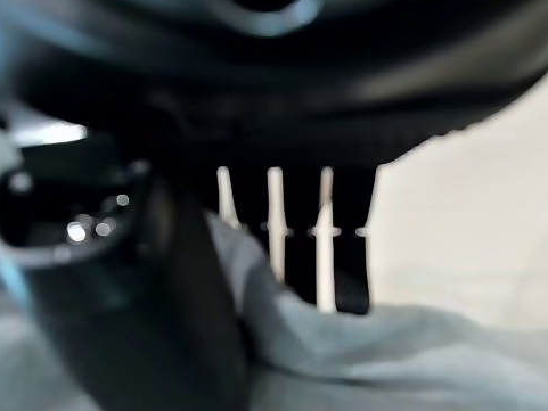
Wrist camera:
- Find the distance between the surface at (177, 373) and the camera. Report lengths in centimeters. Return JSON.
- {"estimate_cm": 6.7}
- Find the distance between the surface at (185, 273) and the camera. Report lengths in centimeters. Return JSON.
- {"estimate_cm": 6.5}
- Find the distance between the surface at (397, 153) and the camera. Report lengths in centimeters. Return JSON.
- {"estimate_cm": 7.8}
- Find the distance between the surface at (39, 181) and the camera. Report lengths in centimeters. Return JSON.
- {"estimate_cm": 6.1}
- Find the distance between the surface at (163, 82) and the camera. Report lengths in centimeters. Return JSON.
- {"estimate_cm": 5.3}
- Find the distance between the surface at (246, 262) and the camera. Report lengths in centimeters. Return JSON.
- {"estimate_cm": 9.0}
